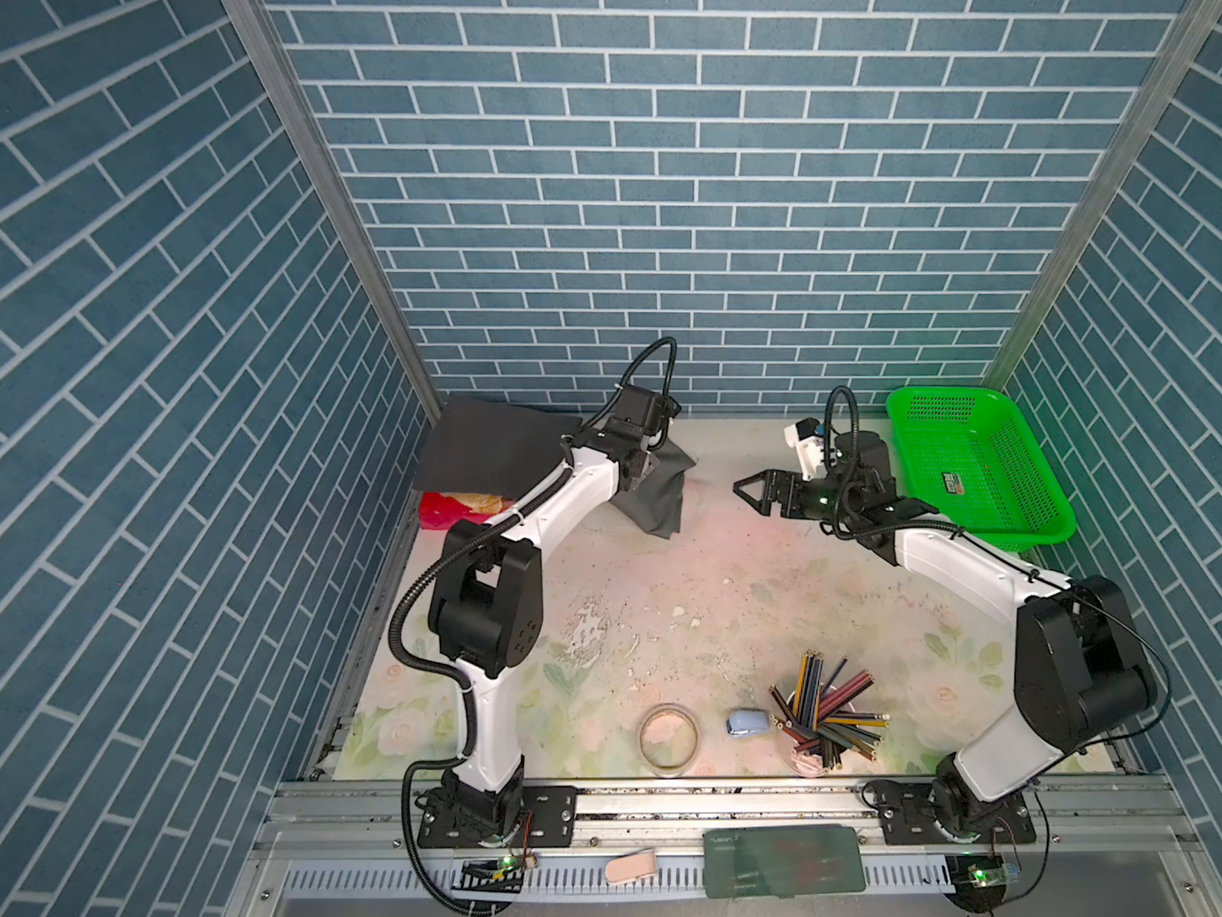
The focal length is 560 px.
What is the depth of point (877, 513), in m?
0.692
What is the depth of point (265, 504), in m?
0.752
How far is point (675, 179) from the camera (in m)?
0.874
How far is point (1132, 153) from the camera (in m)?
0.835
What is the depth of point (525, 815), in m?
0.744
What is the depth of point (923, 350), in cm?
114.3
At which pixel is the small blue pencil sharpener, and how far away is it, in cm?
(739, 724), 79.9 cm
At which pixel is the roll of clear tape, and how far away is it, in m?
(669, 740), 0.817 m
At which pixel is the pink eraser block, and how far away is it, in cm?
(638, 863), 69.5 cm
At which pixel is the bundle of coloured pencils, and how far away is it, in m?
(817, 713), 0.760 m
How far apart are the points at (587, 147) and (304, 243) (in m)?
0.445
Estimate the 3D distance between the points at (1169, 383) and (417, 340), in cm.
125.3
